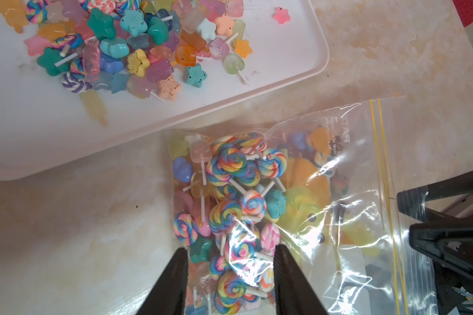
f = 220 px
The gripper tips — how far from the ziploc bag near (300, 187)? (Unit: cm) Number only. 12
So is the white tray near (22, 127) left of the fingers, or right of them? left
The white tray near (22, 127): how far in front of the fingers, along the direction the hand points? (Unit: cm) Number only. 11
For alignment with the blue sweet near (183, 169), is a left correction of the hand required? Yes.
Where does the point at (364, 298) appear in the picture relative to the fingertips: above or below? Below.
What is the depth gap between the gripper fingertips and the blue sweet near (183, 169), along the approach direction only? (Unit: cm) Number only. 9
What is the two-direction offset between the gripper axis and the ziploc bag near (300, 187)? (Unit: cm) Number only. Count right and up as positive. 7, -4
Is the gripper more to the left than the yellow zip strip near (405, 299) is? Yes.
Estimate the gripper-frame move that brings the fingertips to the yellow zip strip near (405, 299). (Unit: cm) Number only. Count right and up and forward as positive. 14, -10, 3
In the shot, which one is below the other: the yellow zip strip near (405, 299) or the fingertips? The yellow zip strip near (405, 299).
